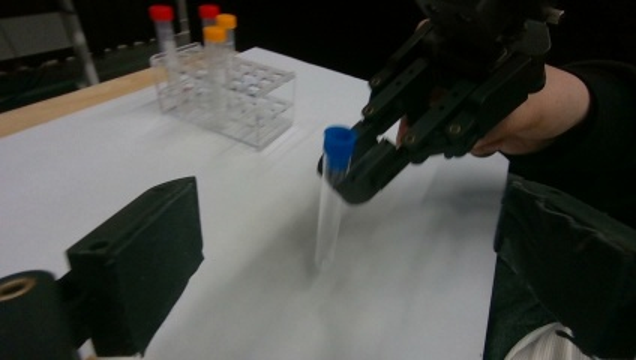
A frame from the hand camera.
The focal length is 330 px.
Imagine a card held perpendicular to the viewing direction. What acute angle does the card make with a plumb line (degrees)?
around 39°
